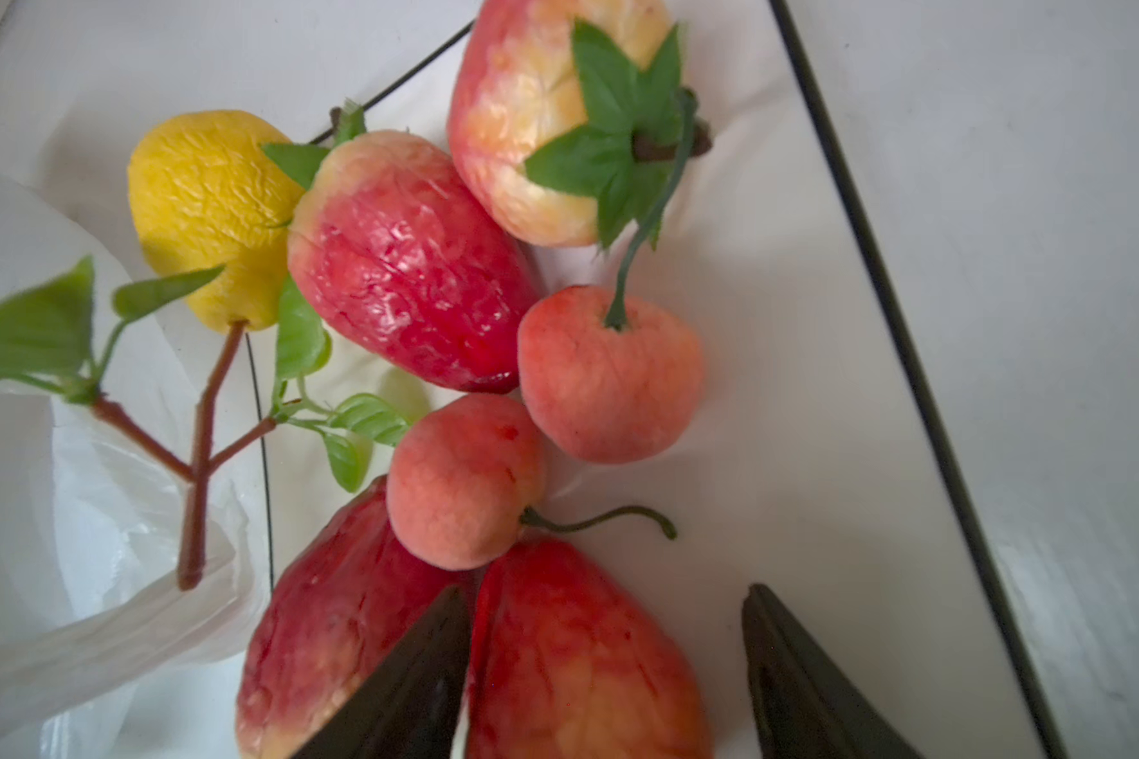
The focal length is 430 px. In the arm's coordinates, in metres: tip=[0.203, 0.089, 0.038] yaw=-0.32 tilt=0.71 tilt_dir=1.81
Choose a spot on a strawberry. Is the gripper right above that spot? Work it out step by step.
Strawberry: at (576, 676)
Spot straight below the gripper: (605, 602)
Error right in the picture ~ -0.001 m
Error up in the picture ~ -0.010 m
Picture right, in the arm's axes = (cos(yaw), sin(yaw)) = (cos(-0.32), sin(-0.32)) = (0.949, -0.315)
Picture up, in the arm's axes = (-sin(yaw), cos(yaw)) = (0.315, 0.949)
Move = error right * picture right + error up * picture up = -0.001 * (0.949, -0.315) + (-0.010) * (0.315, 0.949) = (-0.004, -0.009) m
New position = tip + move = (0.203, 0.089) + (-0.004, -0.009) = (0.199, 0.080) m
Length of the move = sqrt((-0.004)**2 + (-0.009)**2) = 0.010 m
Lined up (within 0.02 m)? 0.010 < 0.02, so yes
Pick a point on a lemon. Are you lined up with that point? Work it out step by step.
Lemon: at (201, 202)
Spot straight below the gripper: (605, 602)
Error right in the picture ~ -0.112 m
Error up in the picture ~ 0.097 m
Picture right, in the arm's axes = (cos(yaw), sin(yaw)) = (cos(-0.32), sin(-0.32)) = (0.949, -0.315)
Picture up, in the arm's axes = (-sin(yaw), cos(yaw)) = (0.315, 0.949)
Move = error right * picture right + error up * picture up = -0.112 * (0.949, -0.315) + 0.097 * (0.315, 0.949) = (-0.076, 0.127) m
New position = tip + move = (0.203, 0.089) + (-0.076, 0.127) = (0.127, 0.216) m
Length of the move = sqrt((-0.076)**2 + 0.127**2) = 0.148 m
Lined up (within 0.02 m)? 0.148 >= 0.02, so no
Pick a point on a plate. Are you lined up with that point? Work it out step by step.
Plate: at (809, 401)
Spot straight below the gripper: (605, 602)
Error right in the picture ~ 0.045 m
Error up in the picture ~ 0.042 m
Picture right, in the arm's axes = (cos(yaw), sin(yaw)) = (cos(-0.32), sin(-0.32)) = (0.949, -0.315)
Picture up, in the arm's axes = (-sin(yaw), cos(yaw)) = (0.315, 0.949)
Move = error right * picture right + error up * picture up = 0.045 * (0.949, -0.315) + 0.042 * (0.315, 0.949) = (0.056, 0.026) m
New position = tip + move = (0.203, 0.089) + (0.056, 0.026) = (0.259, 0.115) m
Length of the move = sqrt(0.056**2 + 0.026**2) = 0.062 m
Lined up (within 0.02 m)? 0.062 >= 0.02, so no
